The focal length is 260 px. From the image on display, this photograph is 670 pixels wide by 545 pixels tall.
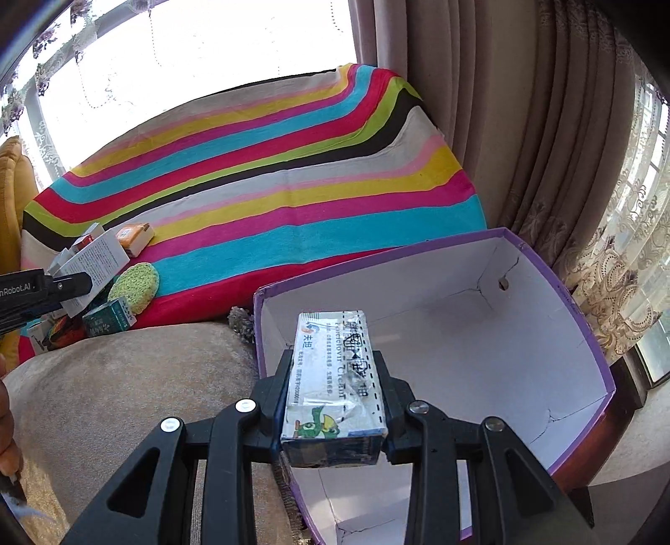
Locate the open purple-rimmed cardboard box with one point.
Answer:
(586,336)

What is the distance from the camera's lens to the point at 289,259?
0.257 m

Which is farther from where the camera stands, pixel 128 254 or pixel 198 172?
pixel 198 172

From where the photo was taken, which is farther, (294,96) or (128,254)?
(294,96)

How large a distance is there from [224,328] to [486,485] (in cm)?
22.8

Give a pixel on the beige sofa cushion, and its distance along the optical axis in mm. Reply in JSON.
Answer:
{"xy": [125, 377], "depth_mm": 127}

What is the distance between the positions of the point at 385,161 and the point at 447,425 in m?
0.411

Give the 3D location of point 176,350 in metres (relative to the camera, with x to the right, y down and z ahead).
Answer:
(-0.118, 0.046, 0.170)

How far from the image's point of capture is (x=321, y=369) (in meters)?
0.095

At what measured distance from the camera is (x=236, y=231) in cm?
29.8

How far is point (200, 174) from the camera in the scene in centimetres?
44.3

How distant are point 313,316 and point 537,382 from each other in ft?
1.065

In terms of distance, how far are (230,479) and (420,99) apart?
505 mm

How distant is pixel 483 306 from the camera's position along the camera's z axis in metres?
0.327

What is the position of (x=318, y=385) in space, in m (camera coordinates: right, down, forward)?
(-0.004, 0.034, 0.088)

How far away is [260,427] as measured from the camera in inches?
2.79

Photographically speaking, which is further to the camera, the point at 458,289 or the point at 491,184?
the point at 491,184

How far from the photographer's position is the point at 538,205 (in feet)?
2.025

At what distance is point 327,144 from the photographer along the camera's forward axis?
0.437 meters
